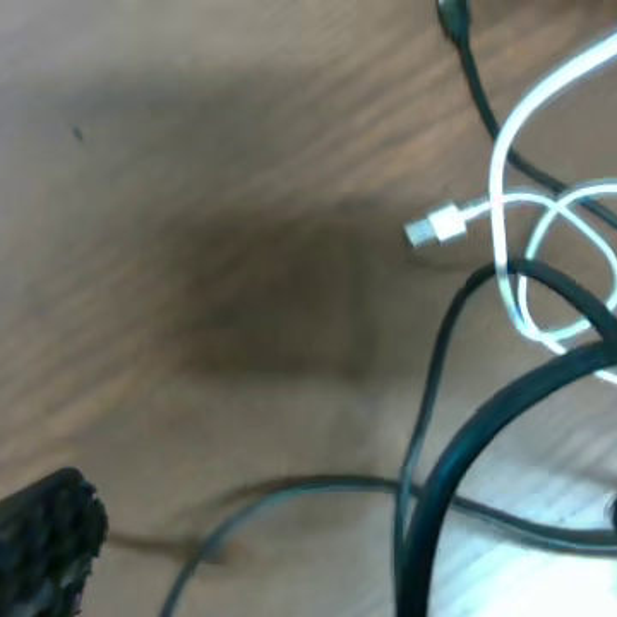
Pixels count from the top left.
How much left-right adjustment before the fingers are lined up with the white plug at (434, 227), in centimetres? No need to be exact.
For the white plug at (434, 227): 4 cm to the right.
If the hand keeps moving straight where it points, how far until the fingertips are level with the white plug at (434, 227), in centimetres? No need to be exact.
I'd say 18 cm.
